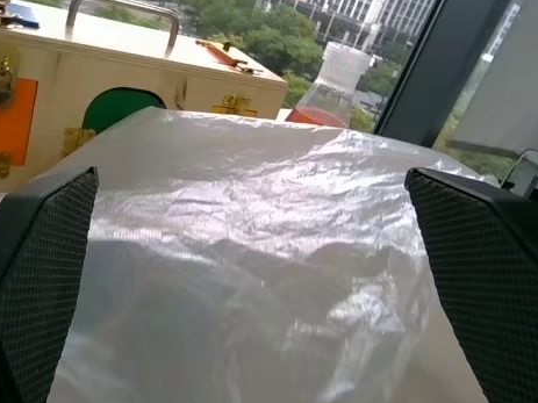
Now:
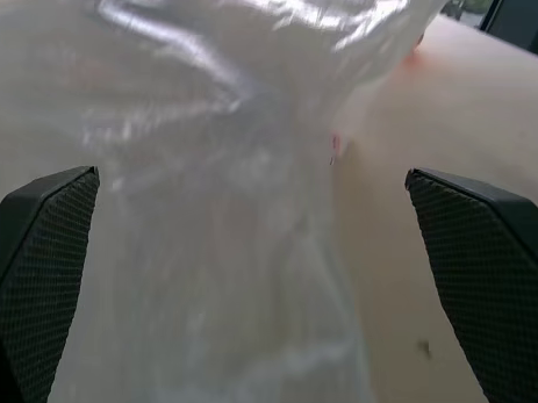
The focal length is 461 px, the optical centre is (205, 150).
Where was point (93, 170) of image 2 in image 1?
on the gripper
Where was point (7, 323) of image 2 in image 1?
on the gripper
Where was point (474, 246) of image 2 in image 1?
on the gripper
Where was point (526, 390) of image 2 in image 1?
on the gripper
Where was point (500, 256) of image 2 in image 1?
on the gripper
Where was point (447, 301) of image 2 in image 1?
on the gripper
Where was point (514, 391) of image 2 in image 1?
on the gripper
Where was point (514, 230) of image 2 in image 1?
on the gripper
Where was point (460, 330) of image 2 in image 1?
on the gripper
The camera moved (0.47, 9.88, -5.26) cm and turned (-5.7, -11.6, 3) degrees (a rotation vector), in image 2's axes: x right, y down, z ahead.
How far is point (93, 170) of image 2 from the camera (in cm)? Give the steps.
Match in image 1: it moves with the camera, so can't triangulate
Depth by eye ≈ 10.2 cm
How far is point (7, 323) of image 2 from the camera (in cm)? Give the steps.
Match in image 1: it moves with the camera, so can't triangulate
Depth by eye ≈ 6.0 cm
